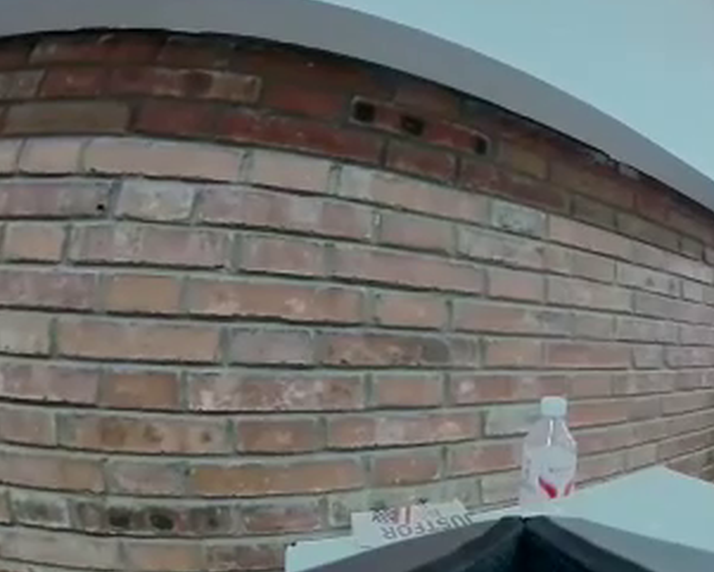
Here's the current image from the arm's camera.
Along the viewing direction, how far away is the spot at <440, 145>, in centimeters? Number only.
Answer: 57.4
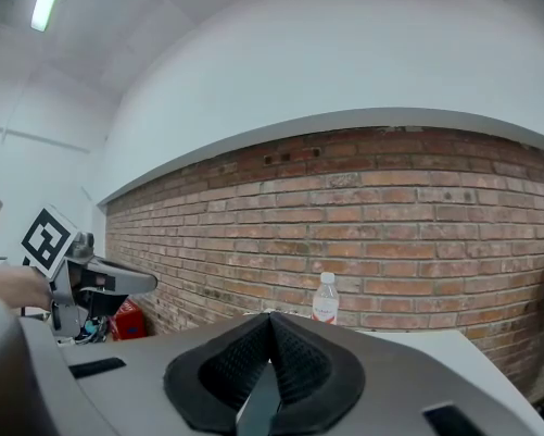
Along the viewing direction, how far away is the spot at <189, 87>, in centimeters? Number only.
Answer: 73.7
